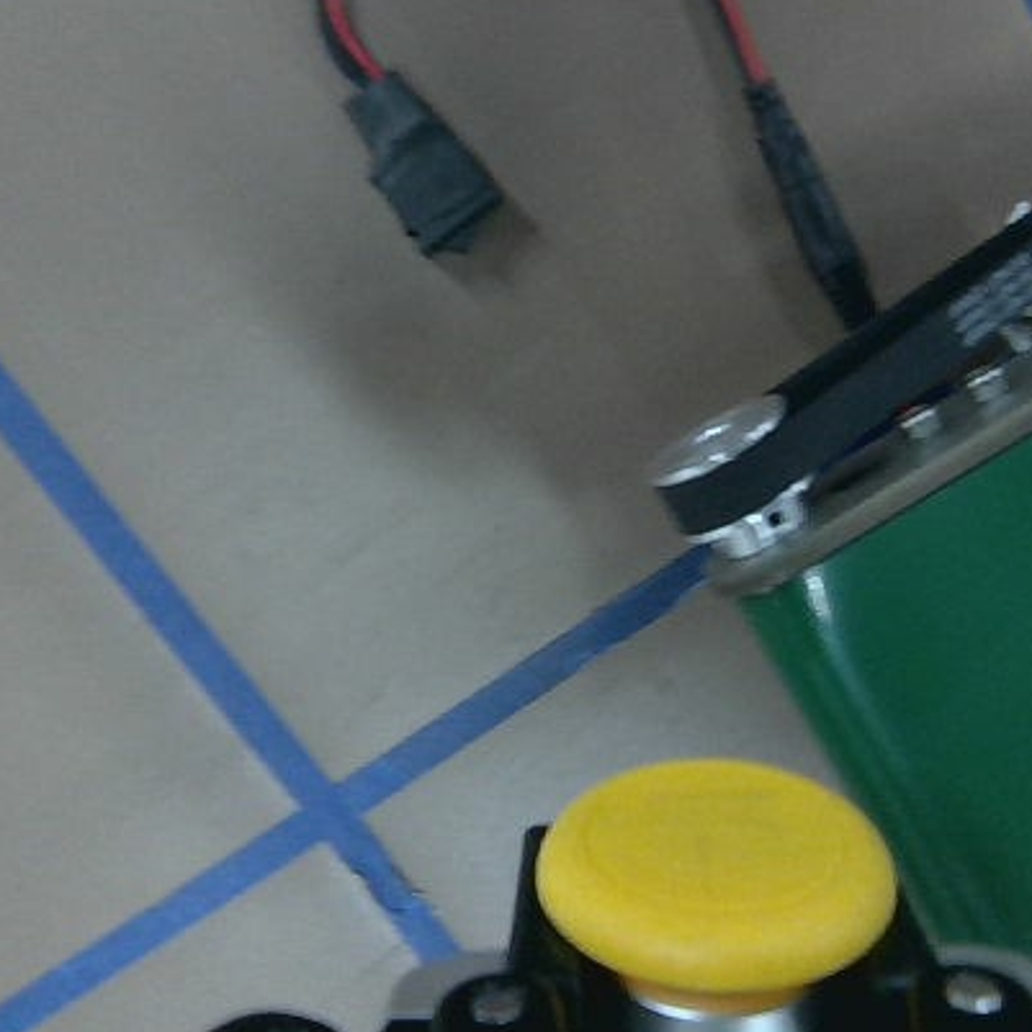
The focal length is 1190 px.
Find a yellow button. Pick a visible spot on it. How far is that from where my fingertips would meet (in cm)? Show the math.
Where the fingertips would meet: pixel (696, 898), depth: about 16.0 cm
Yellow button: pixel (719, 878), depth: about 13.2 cm
Forward = object depth - fingertip depth = 13.2 - 16.0 = -2.8 cm
Right of the fingertips: about 0.0 cm
Down from the fingertips: about -1.2 cm
Total distance = sqrt(forward^2 + right^2 + down^2) = sqrt((-2.8)^2 + 0.0^2 + (-1.2)^2) = 3.0 cm
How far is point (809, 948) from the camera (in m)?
0.12
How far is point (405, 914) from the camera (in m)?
0.30
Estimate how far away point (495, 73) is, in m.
0.26
